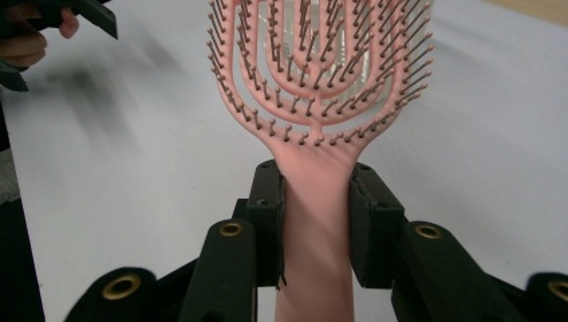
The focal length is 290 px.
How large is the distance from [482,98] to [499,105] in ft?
0.043

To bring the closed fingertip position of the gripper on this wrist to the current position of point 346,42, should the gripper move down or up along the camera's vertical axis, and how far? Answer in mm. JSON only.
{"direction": "up", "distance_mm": 41}

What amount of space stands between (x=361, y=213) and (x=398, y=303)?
0.023 metres

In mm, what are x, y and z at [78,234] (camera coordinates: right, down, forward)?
(-166, 59, 234)

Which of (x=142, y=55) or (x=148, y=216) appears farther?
(x=142, y=55)

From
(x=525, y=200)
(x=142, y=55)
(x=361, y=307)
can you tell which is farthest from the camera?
(x=142, y=55)

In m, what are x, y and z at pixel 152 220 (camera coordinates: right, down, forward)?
(-0.104, 0.047, 0.230)

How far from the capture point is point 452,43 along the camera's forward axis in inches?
11.50

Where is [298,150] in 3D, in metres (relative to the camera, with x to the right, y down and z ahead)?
(0.004, -0.003, 0.080)

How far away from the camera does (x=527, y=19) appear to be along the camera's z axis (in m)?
0.297

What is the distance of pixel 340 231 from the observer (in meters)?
0.084

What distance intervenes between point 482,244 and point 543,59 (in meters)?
0.198

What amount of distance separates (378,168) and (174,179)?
16.9 centimetres

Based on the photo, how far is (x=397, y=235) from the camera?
71mm

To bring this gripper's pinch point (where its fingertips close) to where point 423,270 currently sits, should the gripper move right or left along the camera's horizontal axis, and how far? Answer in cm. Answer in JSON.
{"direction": "right", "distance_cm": 1.8}

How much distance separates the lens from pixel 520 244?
0.587 ft

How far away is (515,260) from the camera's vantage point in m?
0.175

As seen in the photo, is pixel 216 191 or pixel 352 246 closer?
pixel 352 246

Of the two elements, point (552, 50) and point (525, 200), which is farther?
point (552, 50)

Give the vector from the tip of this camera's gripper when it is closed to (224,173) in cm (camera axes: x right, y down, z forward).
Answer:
(-5.8, 0.4, 13.2)

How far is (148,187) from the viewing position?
0.250 meters

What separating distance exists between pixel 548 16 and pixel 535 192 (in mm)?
252

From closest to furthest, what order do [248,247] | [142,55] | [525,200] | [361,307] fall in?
[248,247] < [361,307] < [525,200] < [142,55]

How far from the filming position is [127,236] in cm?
22.6

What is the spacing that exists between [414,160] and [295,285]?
17.5cm

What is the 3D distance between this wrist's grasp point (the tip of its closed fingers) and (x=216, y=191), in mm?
140

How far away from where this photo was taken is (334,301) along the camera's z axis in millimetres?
82
